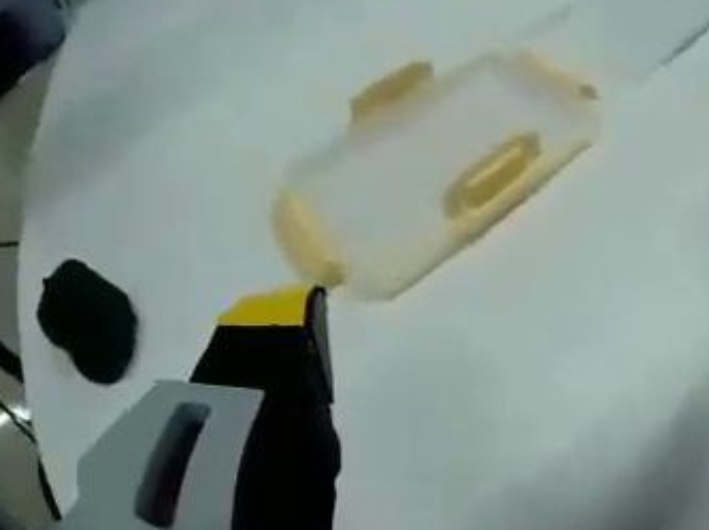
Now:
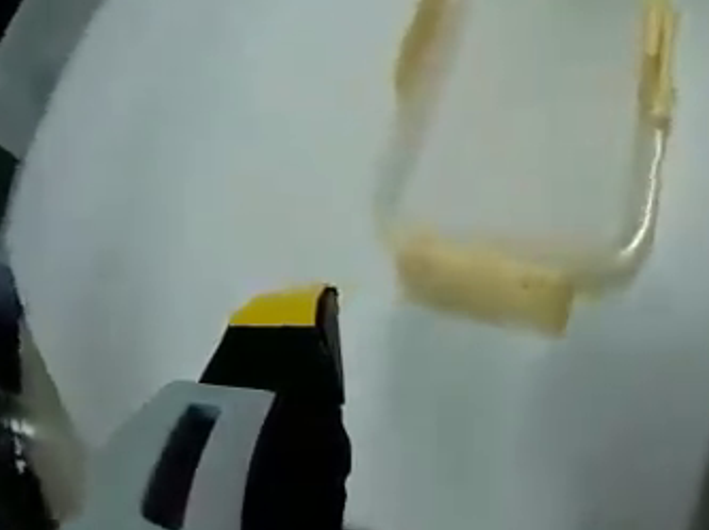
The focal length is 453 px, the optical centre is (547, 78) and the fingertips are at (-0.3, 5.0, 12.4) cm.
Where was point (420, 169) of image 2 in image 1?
[329, 167]
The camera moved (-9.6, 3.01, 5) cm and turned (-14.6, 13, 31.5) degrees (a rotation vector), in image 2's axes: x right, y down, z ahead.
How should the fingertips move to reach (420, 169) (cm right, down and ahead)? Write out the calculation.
Same point in image 1: (329, 167)
Lens distortion: too large to triangulate
Estimated depth ≈ 18.0 cm
Right of the camera ≈ -5.3 cm
Down from the camera ≈ 3.8 cm
Offset = (right, down, depth) − fingertips = (-5.3, 3.8, 18.0) − (-0.3, 5.0, 12.4) = (-5.0, -1.2, 5.6) cm
Between the fingers? no
